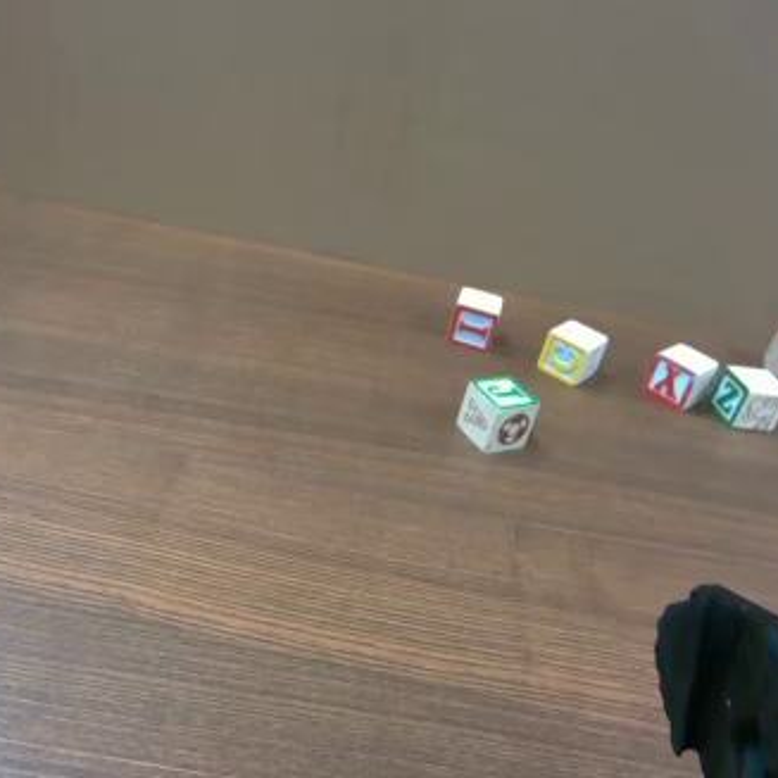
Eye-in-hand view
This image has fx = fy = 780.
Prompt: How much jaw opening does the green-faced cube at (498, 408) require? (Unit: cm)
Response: 4.0 centimeters

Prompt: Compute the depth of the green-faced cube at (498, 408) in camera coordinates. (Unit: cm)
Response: 41.3 centimeters

